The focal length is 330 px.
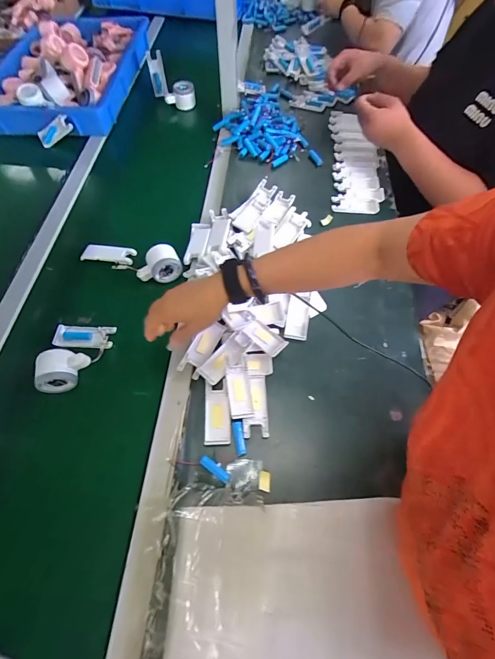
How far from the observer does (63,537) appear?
1.651 ft

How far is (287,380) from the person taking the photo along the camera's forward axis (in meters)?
0.61

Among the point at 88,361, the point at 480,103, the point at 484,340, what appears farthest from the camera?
the point at 480,103

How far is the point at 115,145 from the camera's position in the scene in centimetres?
106.1

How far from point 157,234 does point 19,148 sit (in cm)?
50.7

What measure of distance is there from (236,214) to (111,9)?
1.24 metres

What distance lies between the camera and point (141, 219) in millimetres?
1272

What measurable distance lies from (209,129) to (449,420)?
102.8 centimetres

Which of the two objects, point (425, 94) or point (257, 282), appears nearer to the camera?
point (257, 282)

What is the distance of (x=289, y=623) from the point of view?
0.40m

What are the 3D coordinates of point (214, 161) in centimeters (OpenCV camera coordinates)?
(-8.2, -41.5, 80.5)

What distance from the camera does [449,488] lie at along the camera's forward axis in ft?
0.87

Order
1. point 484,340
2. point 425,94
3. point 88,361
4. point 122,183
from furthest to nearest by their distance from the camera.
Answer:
1. point 122,183
2. point 425,94
3. point 88,361
4. point 484,340

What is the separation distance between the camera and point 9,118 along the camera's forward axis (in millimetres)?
831

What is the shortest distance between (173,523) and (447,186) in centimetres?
86.7

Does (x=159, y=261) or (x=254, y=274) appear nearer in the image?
(x=254, y=274)

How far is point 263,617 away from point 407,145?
0.90 metres

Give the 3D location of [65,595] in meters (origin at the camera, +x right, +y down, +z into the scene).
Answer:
(-0.253, 0.370, 0.453)

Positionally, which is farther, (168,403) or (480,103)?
(480,103)

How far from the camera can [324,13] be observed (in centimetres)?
109.7

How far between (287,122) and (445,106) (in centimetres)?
35.9

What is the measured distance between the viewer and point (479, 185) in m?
0.71

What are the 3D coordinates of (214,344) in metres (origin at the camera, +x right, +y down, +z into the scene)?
(-0.059, 0.027, 0.587)
